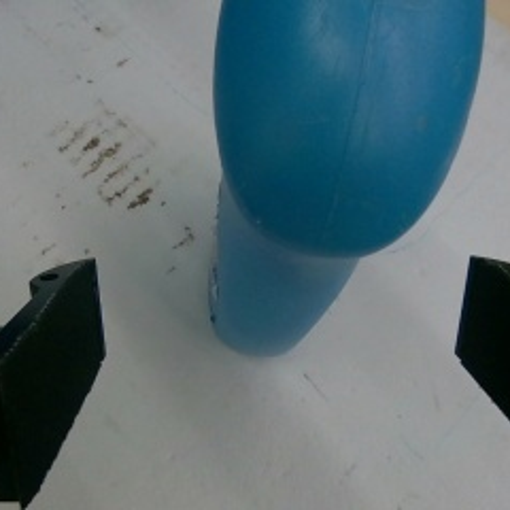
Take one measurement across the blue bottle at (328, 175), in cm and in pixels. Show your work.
Actual span: about 4.2 cm
Opposite edges: (224, 174), (442, 178)
Apparent span = sqrt((442 - 224)^2 + (178 - 174)^2) = 218 px
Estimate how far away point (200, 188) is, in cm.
25.3
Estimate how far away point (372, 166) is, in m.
0.081
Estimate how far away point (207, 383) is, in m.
0.215
